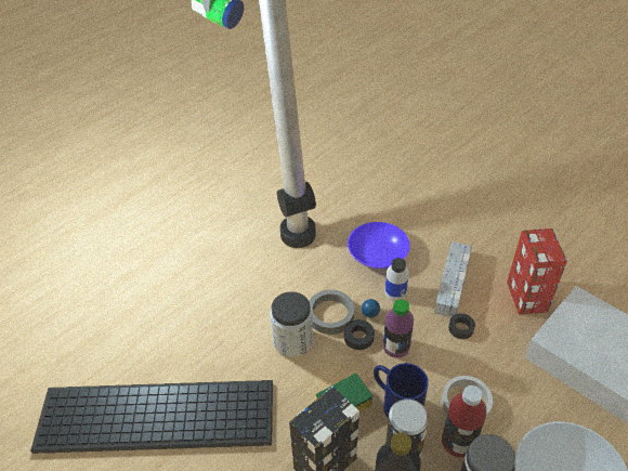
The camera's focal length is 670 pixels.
Q: What's farther from the viewpoint: the keyboard seen at <155, 417> or the spot at pixel <337, 437>?
[A] the keyboard seen at <155, 417> [B] the spot at pixel <337, 437>
A: A
Q: What's the distance to the spot at pixel <94, 420> from the camera position?
[A] 61 centimetres [B] 125 centimetres [C] 529 centimetres [D] 257 centimetres
A: B
Q: Say the depth of the ball seen at <370, 308>.
[A] 139 centimetres [B] 74 centimetres
A: A
Q: Range to the bottle seen at <398, 329>?
[A] 128 centimetres [B] 202 centimetres
A: A
Q: What's the distance to the box seen at <599, 353> from the camera position?
[A] 374 centimetres [B] 127 centimetres [C] 218 centimetres
A: B
Q: So how far away from us is the spot at pixel <75, 248> in this picture?
[A] 99 centimetres [B] 157 centimetres
A: B
